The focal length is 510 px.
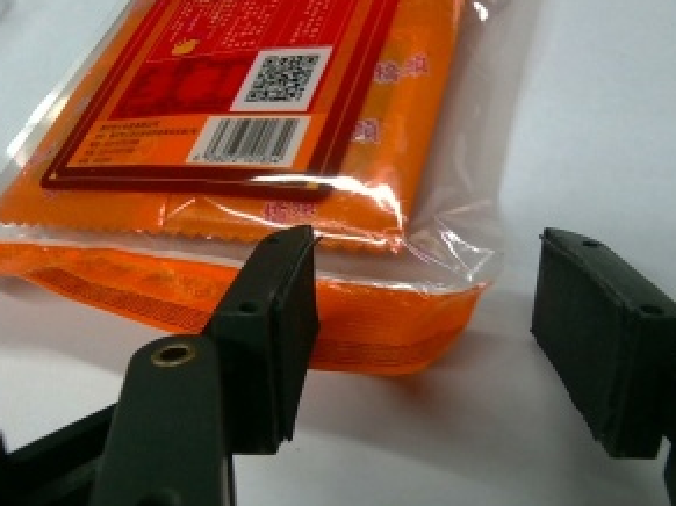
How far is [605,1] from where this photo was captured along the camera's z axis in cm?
14.6

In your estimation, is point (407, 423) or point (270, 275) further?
point (407, 423)

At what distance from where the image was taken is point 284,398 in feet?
0.257

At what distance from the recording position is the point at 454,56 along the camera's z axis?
0.514 feet

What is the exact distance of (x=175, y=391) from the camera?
6.4cm

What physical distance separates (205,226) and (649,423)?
10.2 cm

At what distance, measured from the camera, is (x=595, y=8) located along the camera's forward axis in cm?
14.6

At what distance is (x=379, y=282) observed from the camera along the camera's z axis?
0.110 m

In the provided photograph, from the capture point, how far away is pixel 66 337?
163mm

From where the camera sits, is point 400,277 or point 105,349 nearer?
point 400,277

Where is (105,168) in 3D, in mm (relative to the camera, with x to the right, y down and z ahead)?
(-70, -26, 159)

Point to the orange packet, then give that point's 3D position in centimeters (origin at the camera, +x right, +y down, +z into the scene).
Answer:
[238,145], at (-2.7, -3.0, 14.3)

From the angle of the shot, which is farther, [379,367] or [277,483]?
[277,483]

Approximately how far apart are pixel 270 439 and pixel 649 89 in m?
0.131

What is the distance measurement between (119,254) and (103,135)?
0.047 meters

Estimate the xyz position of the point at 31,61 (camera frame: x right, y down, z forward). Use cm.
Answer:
(-15.2, -9.6, 26.4)

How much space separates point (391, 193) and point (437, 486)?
65 millimetres

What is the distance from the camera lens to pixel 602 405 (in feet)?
0.239
